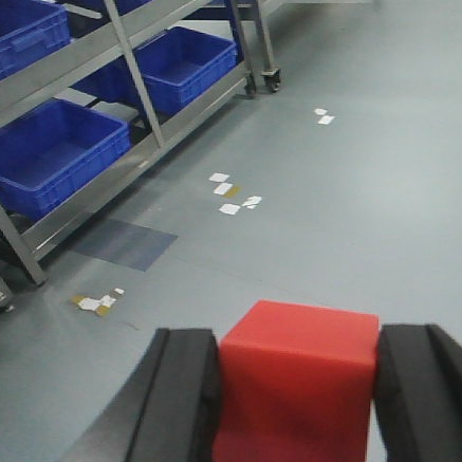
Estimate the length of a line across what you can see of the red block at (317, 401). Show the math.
Physical size ≈ 3.0 cm
Edge pixels: (222, 392), (370, 406)
Size in pixels = sqrt((370 - 222)^2 + (406 - 392)^2) = 149 px
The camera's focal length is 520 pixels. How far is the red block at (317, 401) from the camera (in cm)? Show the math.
Depth = focal length * physical size / size in pixels = 520 * 3.0 / 149 = 10.5 cm
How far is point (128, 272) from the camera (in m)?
1.59
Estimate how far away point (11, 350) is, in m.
1.47
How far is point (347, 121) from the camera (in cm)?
236.9
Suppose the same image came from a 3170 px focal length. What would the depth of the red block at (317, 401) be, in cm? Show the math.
Depth = focal length * physical size / size in pixels = 3170 * 3.0 / 149 = 63.8 cm
